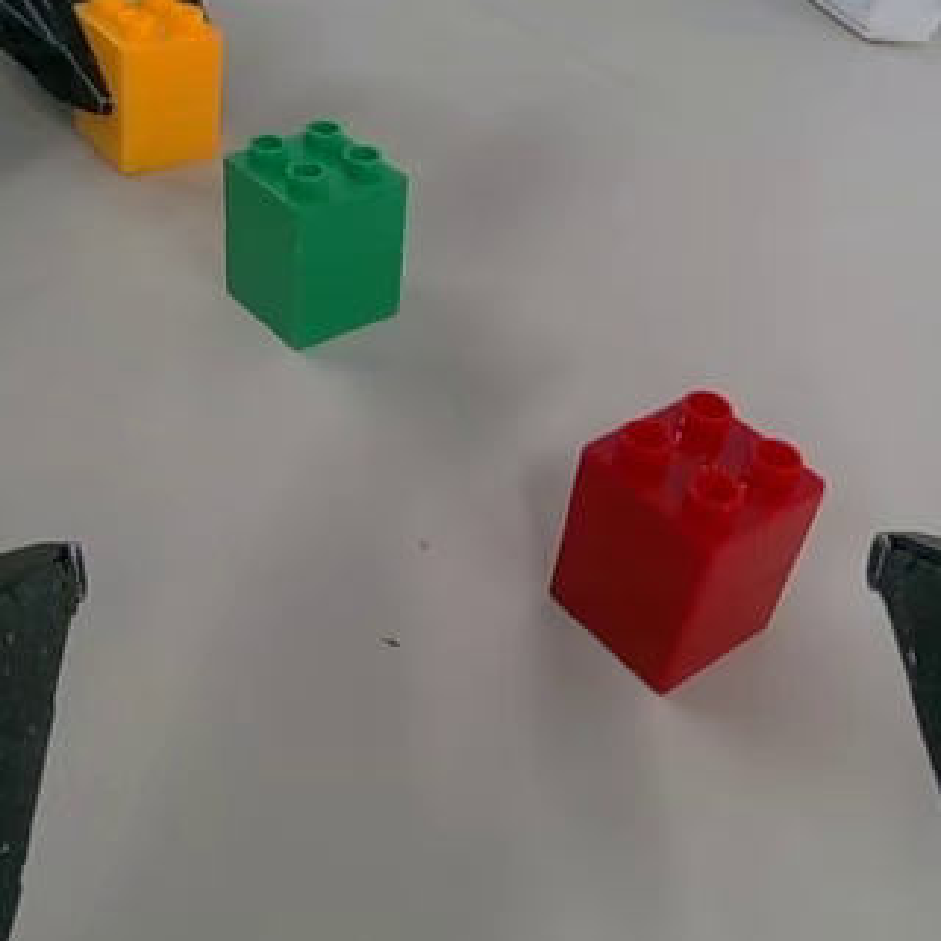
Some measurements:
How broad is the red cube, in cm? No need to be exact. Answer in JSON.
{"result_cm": 5}
